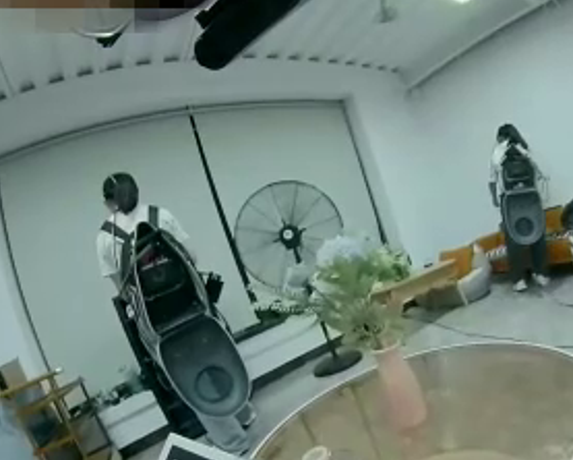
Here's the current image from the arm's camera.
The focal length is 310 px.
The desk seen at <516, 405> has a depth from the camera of 0.43 m.
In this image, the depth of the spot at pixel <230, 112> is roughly 3.21 m.
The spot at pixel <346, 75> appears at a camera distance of 3.58 m.
